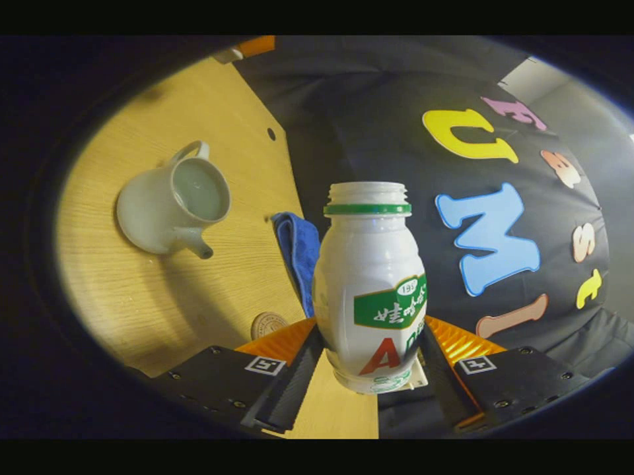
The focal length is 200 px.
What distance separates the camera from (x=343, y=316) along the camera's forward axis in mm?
90

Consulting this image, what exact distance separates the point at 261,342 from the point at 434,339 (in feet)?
0.34

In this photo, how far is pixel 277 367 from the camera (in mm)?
68

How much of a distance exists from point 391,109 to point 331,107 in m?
0.20

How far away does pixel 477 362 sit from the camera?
4.7 centimetres

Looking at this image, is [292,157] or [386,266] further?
[292,157]

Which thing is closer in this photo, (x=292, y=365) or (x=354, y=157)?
(x=292, y=365)

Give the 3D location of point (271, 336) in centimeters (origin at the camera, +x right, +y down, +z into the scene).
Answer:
(-3.2, 6.8, 10.8)

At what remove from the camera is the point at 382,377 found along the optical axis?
0.303 ft

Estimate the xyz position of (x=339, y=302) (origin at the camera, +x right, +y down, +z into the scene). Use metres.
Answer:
(0.010, 0.035, 0.090)

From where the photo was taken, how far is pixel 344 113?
52.4cm

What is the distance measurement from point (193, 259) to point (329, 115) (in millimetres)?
618

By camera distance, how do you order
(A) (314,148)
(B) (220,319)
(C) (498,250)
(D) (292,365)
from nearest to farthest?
1. (D) (292,365)
2. (B) (220,319)
3. (C) (498,250)
4. (A) (314,148)

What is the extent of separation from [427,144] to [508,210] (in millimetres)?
329

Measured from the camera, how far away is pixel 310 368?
0.10m

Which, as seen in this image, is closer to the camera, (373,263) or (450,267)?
(373,263)

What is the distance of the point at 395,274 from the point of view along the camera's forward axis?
8.4 centimetres

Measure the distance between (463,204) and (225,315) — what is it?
0.59 meters

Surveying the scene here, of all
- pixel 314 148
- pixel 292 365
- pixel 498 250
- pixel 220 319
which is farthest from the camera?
pixel 314 148

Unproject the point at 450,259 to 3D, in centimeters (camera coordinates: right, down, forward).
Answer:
(34.5, 6.1, 43.3)

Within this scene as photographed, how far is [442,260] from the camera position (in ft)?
1.45

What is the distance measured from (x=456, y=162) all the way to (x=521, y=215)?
0.28 meters

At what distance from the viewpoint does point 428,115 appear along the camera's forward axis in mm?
440
